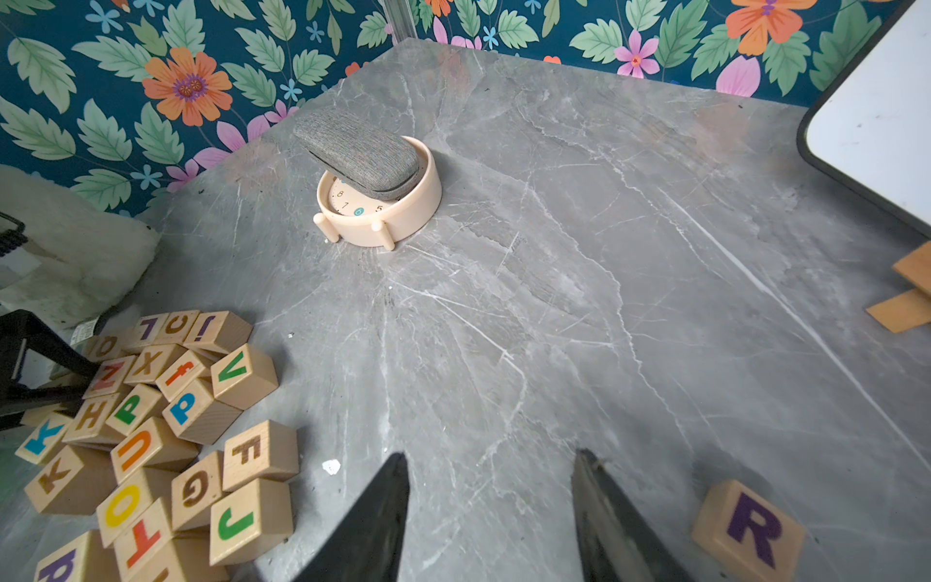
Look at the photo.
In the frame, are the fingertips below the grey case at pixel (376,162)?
yes
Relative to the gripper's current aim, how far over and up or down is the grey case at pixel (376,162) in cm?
9.7 cm to the left and 4.7 cm up
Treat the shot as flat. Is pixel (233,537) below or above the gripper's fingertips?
below
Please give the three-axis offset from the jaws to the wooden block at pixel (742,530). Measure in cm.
11.8 cm to the right, 7.2 cm down and 2.4 cm forward
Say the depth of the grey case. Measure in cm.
29.7 cm
